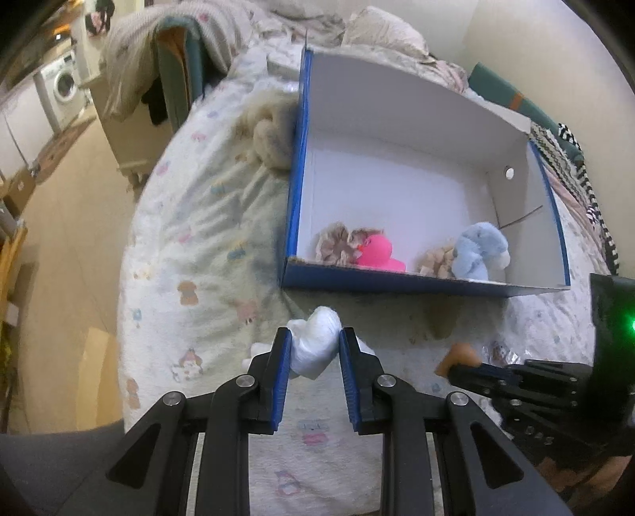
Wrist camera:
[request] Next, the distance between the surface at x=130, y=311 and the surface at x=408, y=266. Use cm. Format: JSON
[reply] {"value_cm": 30.0}
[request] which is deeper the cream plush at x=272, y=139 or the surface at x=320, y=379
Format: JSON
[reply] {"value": "cream plush at x=272, y=139"}
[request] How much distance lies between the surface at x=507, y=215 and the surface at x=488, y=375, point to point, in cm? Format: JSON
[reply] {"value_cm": 28.9}
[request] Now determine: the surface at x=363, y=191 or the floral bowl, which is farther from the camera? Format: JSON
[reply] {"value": null}
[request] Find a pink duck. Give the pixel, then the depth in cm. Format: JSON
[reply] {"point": [379, 254], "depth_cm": 21.7}
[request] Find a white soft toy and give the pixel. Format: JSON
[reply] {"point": [316, 345]}
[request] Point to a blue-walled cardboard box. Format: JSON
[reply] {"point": [296, 187]}
